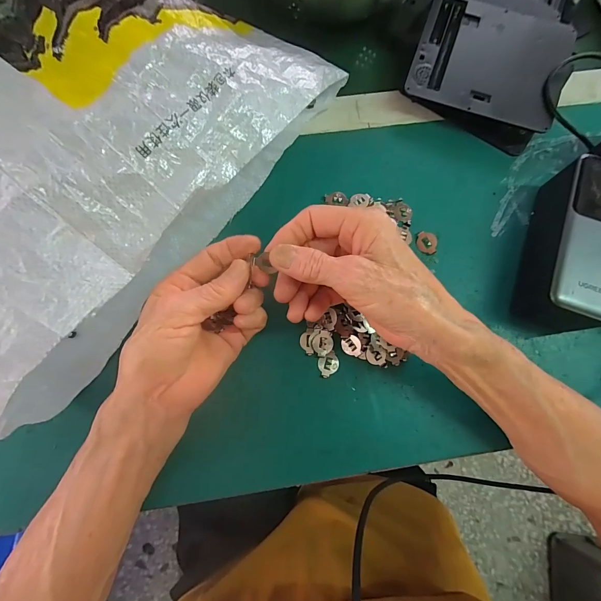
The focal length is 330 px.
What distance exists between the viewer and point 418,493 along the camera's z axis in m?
0.362

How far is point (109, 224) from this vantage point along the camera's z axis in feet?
0.737

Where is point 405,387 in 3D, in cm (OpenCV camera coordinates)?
(8.4, 7.0, 26.1)

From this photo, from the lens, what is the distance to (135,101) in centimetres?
22.1

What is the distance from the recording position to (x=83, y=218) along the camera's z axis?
0.713 feet

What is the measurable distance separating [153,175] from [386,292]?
0.174 meters

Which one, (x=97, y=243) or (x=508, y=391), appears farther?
(x=97, y=243)

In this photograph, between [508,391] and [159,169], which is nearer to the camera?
[508,391]

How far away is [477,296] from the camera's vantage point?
0.926 feet

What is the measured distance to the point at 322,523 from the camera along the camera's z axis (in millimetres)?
338

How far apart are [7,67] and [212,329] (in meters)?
0.234

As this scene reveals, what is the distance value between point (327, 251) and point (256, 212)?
0.103 meters

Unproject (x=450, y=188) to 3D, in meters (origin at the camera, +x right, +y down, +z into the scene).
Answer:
(0.139, -0.103, 0.302)

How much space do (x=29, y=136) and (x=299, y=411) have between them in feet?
0.848

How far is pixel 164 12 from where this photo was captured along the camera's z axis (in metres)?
0.240

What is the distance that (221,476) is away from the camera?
0.251 meters

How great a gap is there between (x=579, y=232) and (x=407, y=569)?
0.325 metres

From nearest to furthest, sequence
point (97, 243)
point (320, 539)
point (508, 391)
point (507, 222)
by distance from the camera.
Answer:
point (508, 391)
point (97, 243)
point (507, 222)
point (320, 539)

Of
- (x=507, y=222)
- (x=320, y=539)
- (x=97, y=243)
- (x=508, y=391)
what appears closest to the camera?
(x=508, y=391)

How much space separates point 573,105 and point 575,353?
0.256 m

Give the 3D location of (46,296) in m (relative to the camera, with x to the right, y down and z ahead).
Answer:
(-0.151, -0.002, 0.203)

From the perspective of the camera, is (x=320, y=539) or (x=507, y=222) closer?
(x=507, y=222)

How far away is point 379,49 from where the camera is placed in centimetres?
34.8
